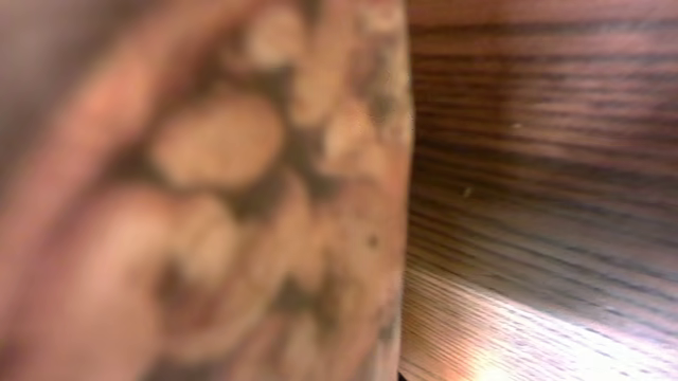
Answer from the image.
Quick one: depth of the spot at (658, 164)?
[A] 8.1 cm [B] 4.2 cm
[B] 4.2 cm
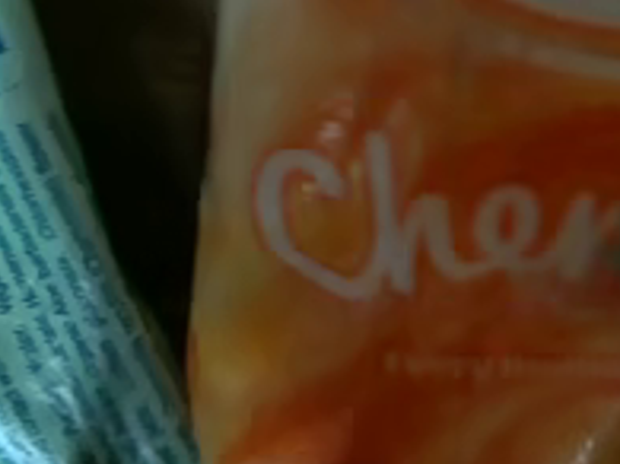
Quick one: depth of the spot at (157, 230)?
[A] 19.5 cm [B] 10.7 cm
[B] 10.7 cm
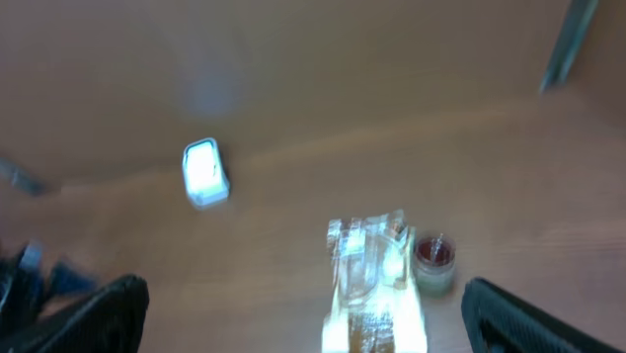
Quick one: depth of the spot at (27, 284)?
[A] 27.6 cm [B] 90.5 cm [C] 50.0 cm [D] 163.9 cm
[C] 50.0 cm
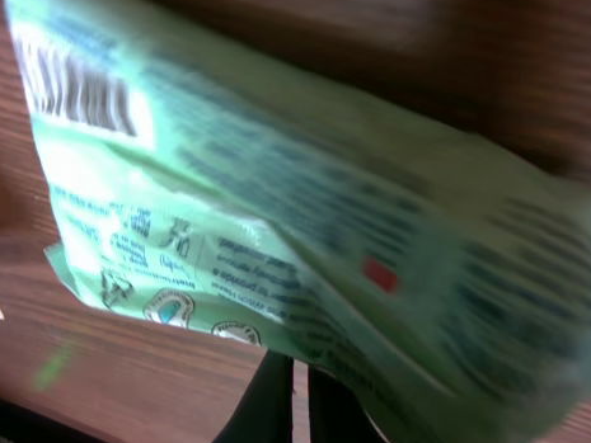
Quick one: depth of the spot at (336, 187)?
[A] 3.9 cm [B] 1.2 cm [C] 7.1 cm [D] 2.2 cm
[C] 7.1 cm
